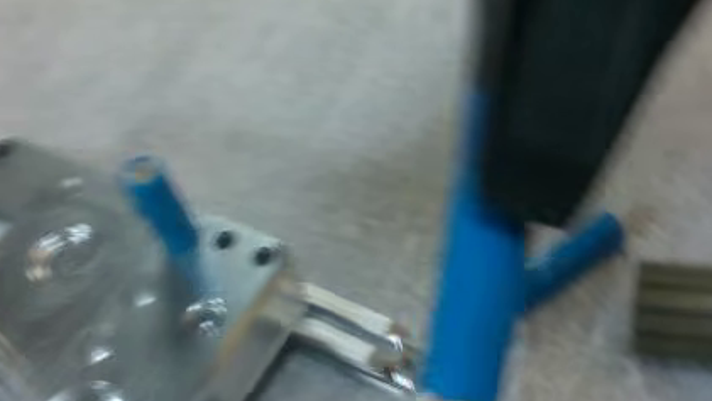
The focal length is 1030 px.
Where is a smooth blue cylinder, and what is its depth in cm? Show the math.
Position in the image: (481, 290)
Endpoints: (445, 243), (525, 256)
Size in pixels = sqrt((525 - 445)^2 + (256 - 243)^2) = 81 px
True size ≈ 1.7 cm
Depth = focal length * true size / size in pixels = 1030 * 1.7 / 81 = 21.6 cm
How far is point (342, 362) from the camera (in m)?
0.473
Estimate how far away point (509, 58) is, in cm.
18.8
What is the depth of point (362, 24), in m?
0.607
